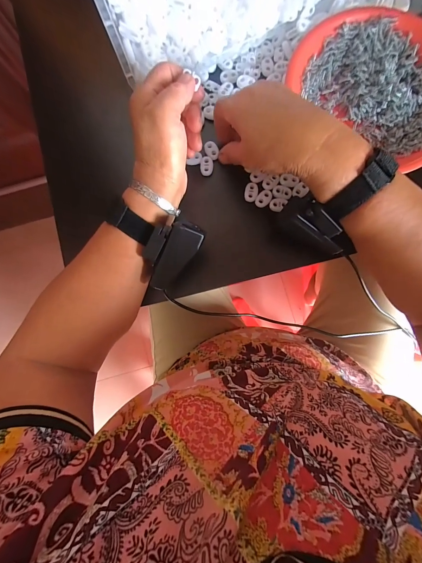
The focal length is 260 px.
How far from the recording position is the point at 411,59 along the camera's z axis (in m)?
0.30

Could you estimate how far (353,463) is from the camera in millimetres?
176

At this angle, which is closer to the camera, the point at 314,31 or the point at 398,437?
the point at 398,437

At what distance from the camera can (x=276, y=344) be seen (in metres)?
0.36

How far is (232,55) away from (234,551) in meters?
0.45

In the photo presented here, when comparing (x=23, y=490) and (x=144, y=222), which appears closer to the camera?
(x=23, y=490)

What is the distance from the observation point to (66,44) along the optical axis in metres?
0.43

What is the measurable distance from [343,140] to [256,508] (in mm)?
268

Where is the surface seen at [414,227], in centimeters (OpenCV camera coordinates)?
(17.0, -4.5, 21.7)

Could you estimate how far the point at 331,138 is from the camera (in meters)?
0.21

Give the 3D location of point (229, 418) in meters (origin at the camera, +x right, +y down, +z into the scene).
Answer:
(0.016, 0.113, 0.214)

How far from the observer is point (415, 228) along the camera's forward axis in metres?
0.22

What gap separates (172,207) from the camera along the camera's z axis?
0.25 metres

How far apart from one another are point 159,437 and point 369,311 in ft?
1.15

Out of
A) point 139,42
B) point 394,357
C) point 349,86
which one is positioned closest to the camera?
point 139,42

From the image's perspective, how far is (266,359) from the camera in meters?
0.33

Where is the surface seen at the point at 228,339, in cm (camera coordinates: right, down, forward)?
(2.7, 9.0, 40.0)

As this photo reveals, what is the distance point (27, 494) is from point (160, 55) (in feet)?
1.31

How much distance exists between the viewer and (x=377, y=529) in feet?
0.47

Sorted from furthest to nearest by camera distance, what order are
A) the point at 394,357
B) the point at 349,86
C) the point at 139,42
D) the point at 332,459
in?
the point at 394,357
the point at 349,86
the point at 139,42
the point at 332,459

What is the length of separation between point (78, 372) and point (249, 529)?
8.10 inches

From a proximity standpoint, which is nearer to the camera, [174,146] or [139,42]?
[174,146]

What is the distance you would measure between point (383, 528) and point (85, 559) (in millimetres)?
160
